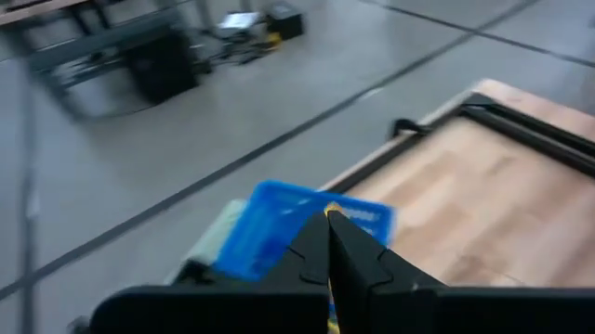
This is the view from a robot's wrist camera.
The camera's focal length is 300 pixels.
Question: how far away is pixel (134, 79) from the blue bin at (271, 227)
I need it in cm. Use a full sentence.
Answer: The vector from the blue bin at (271, 227) to pixel (134, 79) has a length of 249.7 cm.

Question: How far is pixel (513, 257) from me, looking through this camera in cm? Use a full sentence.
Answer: The camera sees pixel (513, 257) at a depth of 46.7 cm.

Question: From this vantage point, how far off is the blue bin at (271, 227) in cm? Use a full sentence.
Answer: As far as I can tell, the blue bin at (271, 227) is 35.6 cm from the camera.

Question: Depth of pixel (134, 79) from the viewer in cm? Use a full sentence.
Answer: The distance between the lens and pixel (134, 79) is 235.6 cm.

